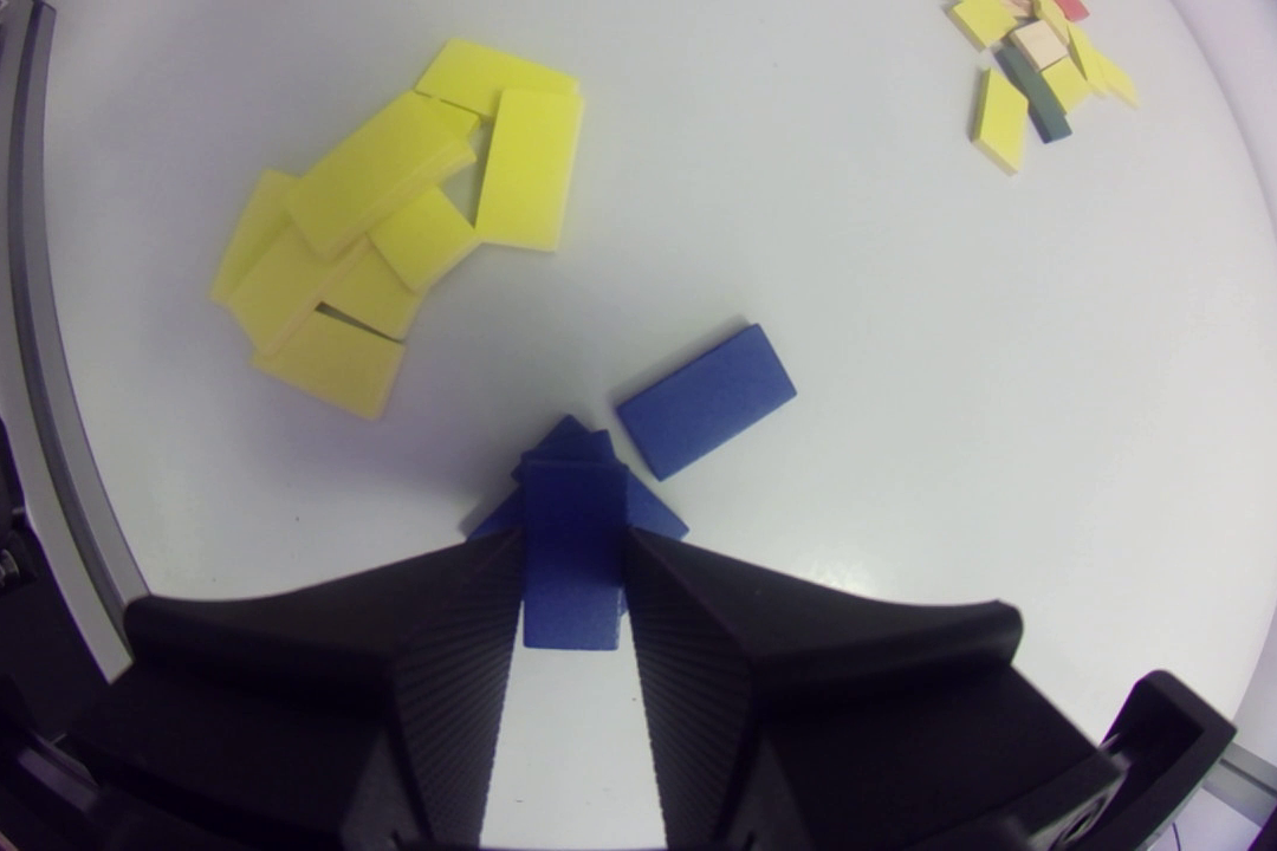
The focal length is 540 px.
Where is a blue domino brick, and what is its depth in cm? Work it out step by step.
Position in the image: (688, 415)
Opposite edges: (686, 366), (730, 438)
Apparent size = sqrt((730 - 686)^2 + (438 - 366)^2) = 84 px
Physical size ≈ 2.1 cm
Distance from the camera = focal length * physical size / apparent size = 540 * 2.1 / 84 = 13.5 cm
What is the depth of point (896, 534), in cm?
13.7
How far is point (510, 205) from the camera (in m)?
0.128
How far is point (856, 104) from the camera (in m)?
0.135
